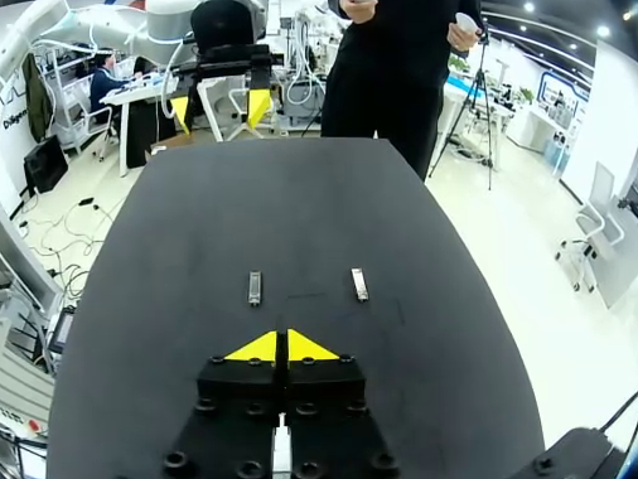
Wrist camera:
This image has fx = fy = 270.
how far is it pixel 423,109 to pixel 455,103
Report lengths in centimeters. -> The estimated distance from pixel 455,103 to pixel 423,109 is 173.7 centimeters.
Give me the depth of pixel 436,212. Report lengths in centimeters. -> Pixel 436,212 has a depth from the camera of 49.7 centimeters.
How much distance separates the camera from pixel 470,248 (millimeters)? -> The range from the camera to pixel 470,248 is 1586 millimeters.
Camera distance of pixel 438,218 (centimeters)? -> In this image, the depth of pixel 438,218 is roughly 48.4 centimeters.
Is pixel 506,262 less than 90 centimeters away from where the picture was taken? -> no
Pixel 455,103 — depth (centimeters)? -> In camera coordinates, pixel 455,103 has a depth of 198.9 centimeters.
